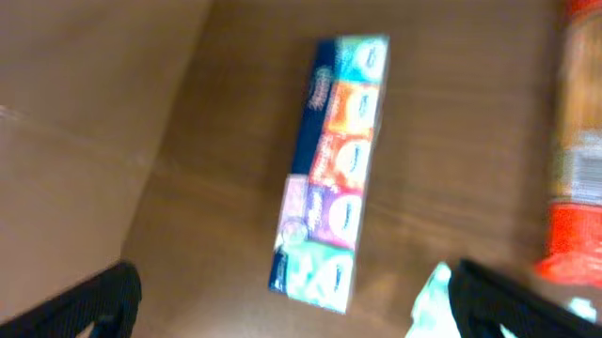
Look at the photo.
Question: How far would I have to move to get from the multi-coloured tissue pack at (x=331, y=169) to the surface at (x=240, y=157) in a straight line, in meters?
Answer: about 0.152 meters

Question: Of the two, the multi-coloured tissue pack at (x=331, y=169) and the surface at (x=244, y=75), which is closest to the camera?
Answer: the multi-coloured tissue pack at (x=331, y=169)

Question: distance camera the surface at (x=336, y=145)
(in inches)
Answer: about 11.7 inches

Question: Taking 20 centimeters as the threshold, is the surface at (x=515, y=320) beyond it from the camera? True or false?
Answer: false

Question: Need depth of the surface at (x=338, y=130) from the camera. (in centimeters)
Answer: about 30.1 centimeters

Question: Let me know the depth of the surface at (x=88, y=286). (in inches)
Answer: about 2.9 inches

